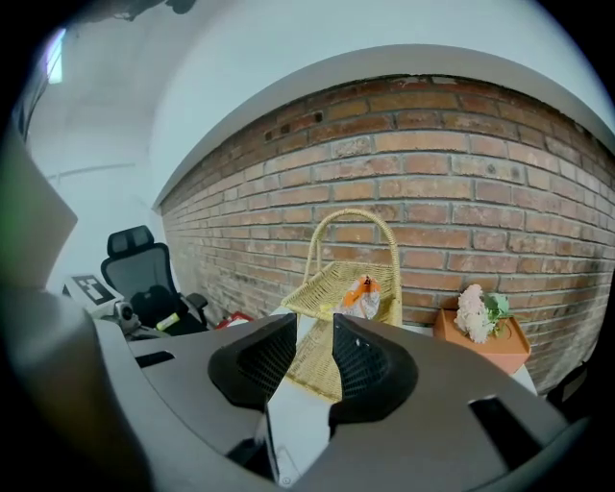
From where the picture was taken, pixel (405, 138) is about 269 mm away.
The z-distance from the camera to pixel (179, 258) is 1285 mm.
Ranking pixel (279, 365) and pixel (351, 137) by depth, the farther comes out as pixel (351, 137).
